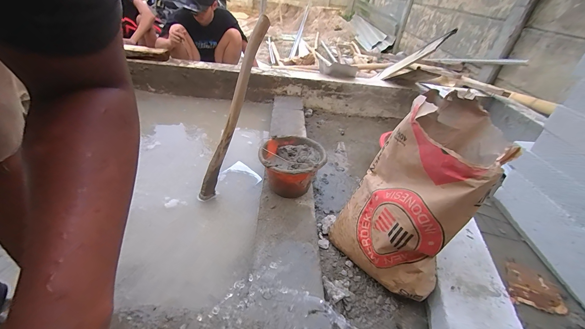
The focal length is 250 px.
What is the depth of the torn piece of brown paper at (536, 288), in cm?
85.4
